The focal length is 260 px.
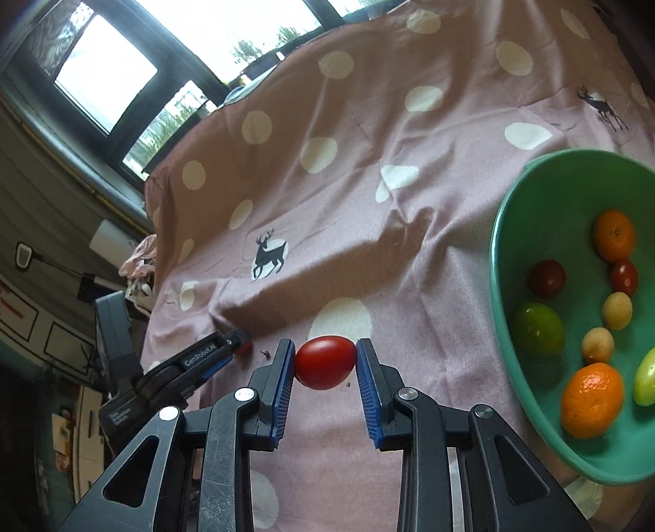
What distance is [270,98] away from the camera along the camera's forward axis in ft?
1.350

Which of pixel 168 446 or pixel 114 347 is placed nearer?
pixel 168 446

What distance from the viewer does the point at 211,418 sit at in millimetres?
61

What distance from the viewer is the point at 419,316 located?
182 mm

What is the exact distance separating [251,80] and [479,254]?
1.236m

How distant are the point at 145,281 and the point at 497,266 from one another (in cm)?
77.8

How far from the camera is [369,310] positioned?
0.731 feet

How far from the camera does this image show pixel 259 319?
0.276 metres

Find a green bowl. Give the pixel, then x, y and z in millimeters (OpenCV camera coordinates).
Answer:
(506, 227), at (98, -22, 115)

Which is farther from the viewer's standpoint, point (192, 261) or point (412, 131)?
point (192, 261)

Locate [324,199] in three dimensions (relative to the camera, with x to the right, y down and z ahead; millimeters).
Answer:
(-4, -91, 344)

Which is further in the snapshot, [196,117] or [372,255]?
[196,117]

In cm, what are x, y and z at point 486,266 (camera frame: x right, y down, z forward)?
(11.6, -0.1, 16.3)

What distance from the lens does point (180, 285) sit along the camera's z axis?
1.502 ft

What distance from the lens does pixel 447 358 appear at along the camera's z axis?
0.493 ft

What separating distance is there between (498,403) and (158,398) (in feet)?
0.656

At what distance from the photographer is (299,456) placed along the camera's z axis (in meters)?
0.173

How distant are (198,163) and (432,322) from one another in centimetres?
55.1
